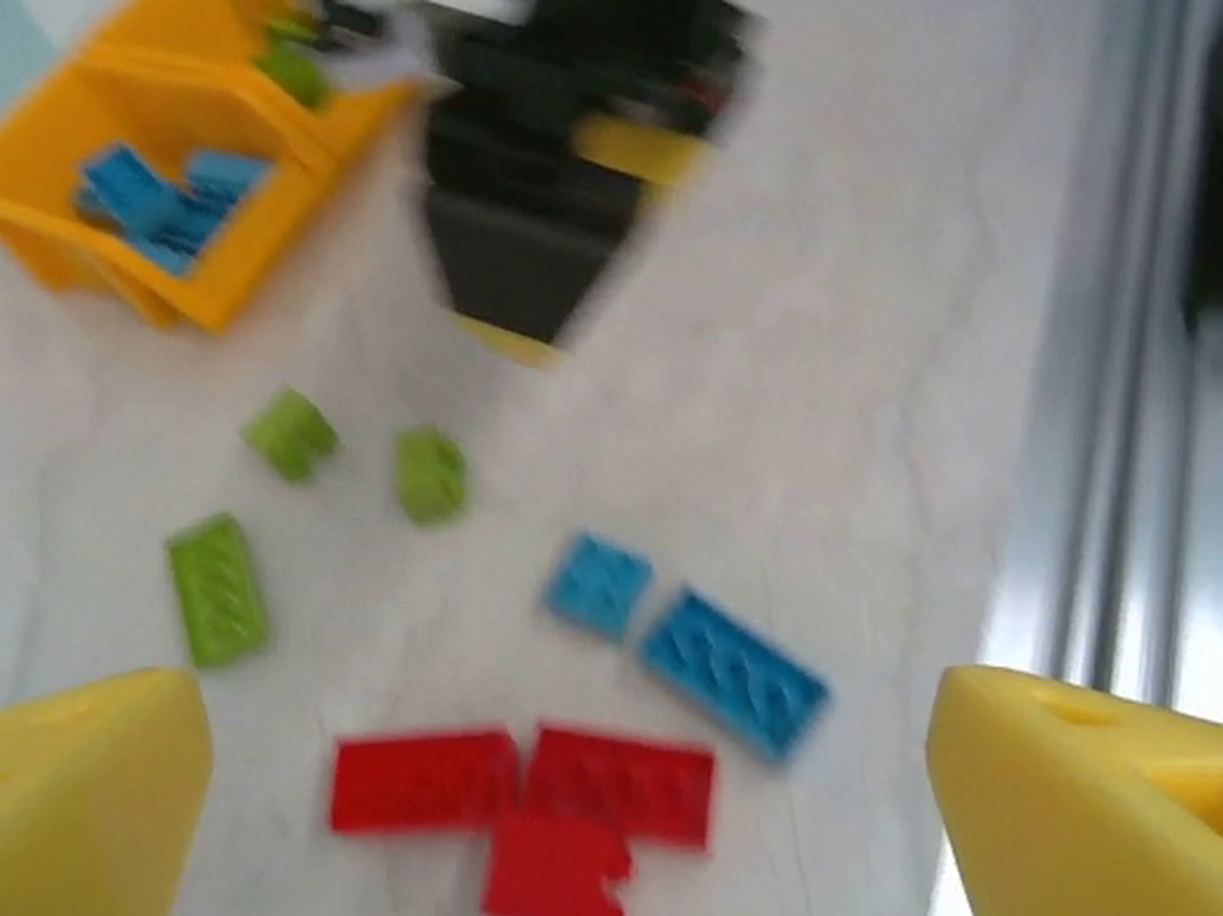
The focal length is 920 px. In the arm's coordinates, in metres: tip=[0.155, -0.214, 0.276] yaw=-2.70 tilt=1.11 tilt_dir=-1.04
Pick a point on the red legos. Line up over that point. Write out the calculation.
Red legos: pixel (539, 784)
Going straight down, the gripper lands: below the picture
Error right in the picture ≈ -0.051 m
Error up in the picture ≈ 0.049 m
Picture right, in the arm's axes = (cos(yaw), sin(yaw)) = (cos(-2.70), sin(-2.70)) = (-0.904, -0.427)
Picture up, in the arm's axes = (-sin(yaw), cos(yaw)) = (0.427, -0.904)
Move = error right × picture right + error up × picture up = -0.051 × (-0.904, -0.427) + 0.049 × (0.427, -0.904) = (0.067, -0.023) m
Target = tip + move = (0.155, -0.214) + (0.067, -0.023) = (0.222, -0.237) m
Length of the move = √(0.067² + (-0.023)²) = 0.071 m
Lined up to begin with (within 0.02 m)? 0.071 ≥ 0.02, so no
